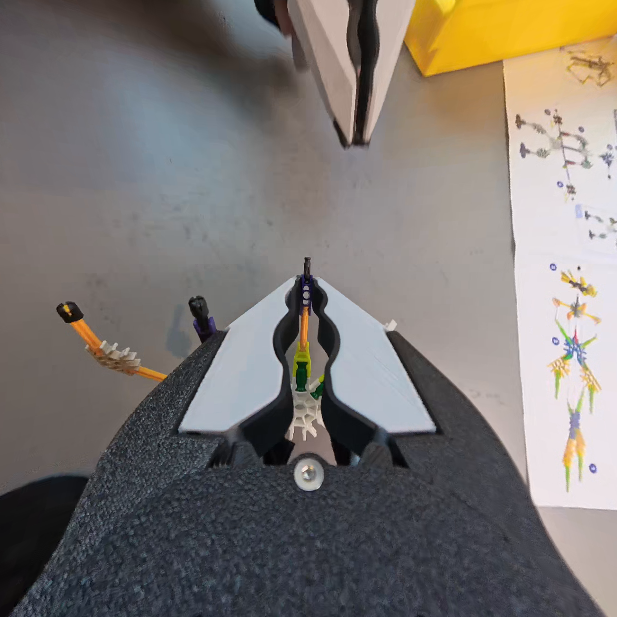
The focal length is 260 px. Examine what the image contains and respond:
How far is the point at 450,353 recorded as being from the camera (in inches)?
7.38

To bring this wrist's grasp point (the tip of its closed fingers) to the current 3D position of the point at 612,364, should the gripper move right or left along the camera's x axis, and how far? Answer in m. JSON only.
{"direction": "right", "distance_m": 0.241}

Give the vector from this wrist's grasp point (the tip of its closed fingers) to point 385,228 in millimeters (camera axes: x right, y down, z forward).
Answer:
(60, -47, 47)

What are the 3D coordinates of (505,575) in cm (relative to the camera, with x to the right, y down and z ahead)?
(3.1, 4.1, 4.0)

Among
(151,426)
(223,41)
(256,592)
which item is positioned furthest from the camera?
(223,41)

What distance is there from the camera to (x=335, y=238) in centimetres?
19.2

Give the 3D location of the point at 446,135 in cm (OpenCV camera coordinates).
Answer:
(12.1, -15.2, 22.7)

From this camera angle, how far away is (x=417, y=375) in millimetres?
79

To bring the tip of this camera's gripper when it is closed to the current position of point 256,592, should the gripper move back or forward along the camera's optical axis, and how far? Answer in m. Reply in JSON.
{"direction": "back", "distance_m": 0.114}

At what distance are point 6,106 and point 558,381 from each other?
437 millimetres

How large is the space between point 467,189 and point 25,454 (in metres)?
0.347

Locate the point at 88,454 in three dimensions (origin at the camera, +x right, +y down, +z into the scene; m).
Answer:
(-0.122, 0.081, 0.143)

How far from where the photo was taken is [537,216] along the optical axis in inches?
8.82

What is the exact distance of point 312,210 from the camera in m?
0.194

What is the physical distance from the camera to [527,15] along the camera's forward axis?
0.693 feet

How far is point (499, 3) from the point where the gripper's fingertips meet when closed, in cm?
25.4

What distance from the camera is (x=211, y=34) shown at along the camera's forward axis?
211 mm

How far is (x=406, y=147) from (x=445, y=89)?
0.080 meters

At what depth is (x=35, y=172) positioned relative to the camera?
169 mm

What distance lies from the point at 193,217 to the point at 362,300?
0.132 m

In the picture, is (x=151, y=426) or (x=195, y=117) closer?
(x=151, y=426)

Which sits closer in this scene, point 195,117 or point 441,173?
point 195,117

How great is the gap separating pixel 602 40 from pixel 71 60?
0.516 m

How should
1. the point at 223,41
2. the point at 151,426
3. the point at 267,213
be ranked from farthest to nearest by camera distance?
1. the point at 223,41
2. the point at 267,213
3. the point at 151,426

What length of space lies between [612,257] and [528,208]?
0.086 meters

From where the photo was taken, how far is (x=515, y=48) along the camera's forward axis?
0.795 ft

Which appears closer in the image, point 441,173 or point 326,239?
point 326,239
